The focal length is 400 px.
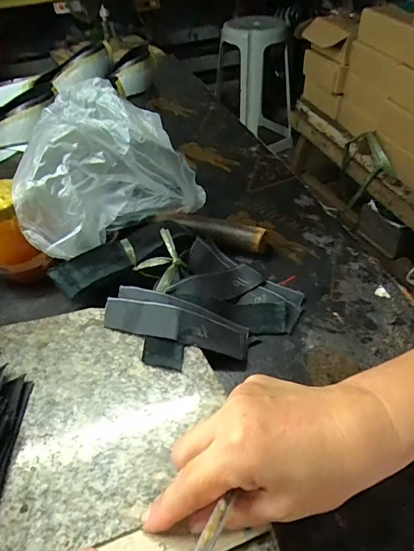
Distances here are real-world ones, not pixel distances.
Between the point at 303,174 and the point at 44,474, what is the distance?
1.391 meters

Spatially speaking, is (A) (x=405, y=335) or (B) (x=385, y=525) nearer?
(B) (x=385, y=525)

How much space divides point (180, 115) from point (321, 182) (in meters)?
0.885

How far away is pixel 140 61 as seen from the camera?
2.569ft

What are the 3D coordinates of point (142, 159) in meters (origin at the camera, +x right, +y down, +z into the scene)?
(-0.059, -0.106, 0.367)

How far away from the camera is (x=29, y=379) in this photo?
1.021 ft

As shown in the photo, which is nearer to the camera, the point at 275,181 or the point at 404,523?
the point at 404,523

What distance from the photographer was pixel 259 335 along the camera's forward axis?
1.141ft

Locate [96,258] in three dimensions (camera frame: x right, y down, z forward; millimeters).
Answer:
(-105, -17, 381)

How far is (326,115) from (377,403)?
1245 millimetres

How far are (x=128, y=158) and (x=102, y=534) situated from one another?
28.5cm

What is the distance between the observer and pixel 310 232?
0.442m

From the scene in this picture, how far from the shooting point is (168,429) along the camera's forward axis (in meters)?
0.274

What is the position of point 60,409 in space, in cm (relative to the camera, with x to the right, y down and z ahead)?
(-10.6, 9.7, 29.1)

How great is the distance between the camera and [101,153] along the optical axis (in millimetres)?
347

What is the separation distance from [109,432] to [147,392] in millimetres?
38

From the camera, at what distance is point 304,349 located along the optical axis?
1.097ft

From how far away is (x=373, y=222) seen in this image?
1.157m

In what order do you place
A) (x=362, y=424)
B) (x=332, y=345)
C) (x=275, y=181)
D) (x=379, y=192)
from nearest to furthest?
(x=362, y=424), (x=332, y=345), (x=275, y=181), (x=379, y=192)

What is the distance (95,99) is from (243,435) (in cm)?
31.8

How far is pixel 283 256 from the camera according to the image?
42.0cm

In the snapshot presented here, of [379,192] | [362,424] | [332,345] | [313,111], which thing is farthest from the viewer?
[313,111]

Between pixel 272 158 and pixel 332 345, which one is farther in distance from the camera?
pixel 272 158
